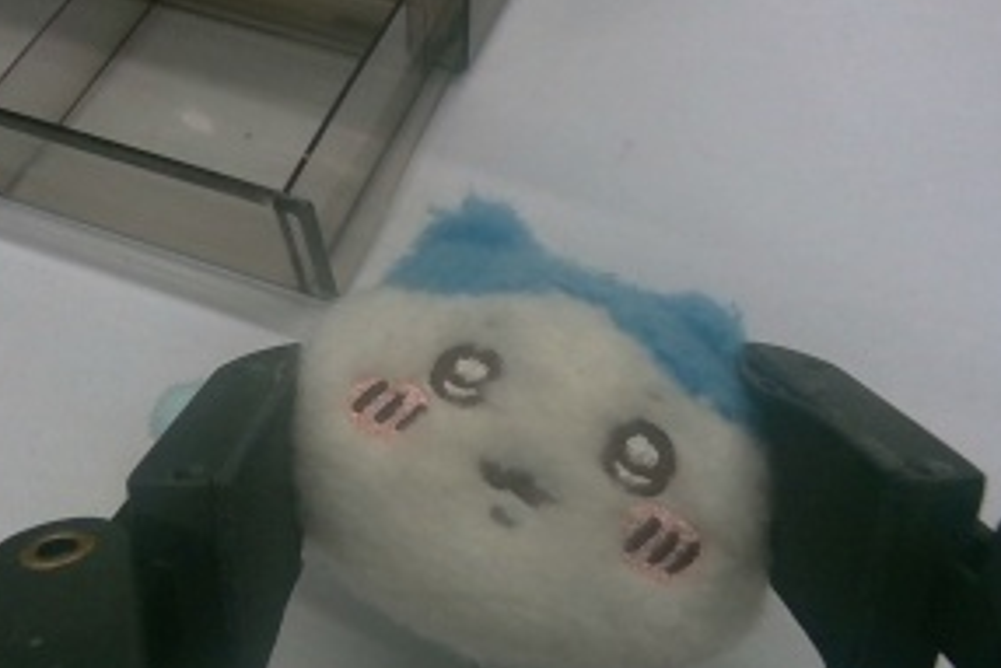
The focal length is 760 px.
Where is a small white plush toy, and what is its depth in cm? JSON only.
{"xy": [530, 459], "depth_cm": 7.0}
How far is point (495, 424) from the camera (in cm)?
7.1
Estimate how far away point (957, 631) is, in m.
0.069
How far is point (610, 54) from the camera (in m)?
0.186
